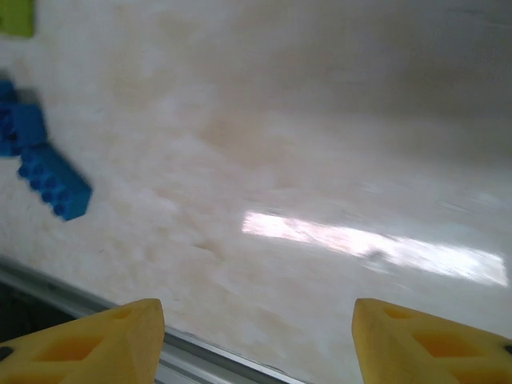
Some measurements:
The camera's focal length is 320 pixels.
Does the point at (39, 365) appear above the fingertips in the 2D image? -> No.
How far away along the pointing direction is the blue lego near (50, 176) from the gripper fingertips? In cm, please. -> 16.2 cm in the pointing direction.
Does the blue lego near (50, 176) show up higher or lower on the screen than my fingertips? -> The blue lego near (50, 176) is higher in the picture.
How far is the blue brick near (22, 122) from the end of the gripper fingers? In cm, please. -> I estimate 25.8 cm.
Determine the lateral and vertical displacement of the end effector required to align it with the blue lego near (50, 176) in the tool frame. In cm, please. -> It's 16.4 cm left and 2.2 cm down.
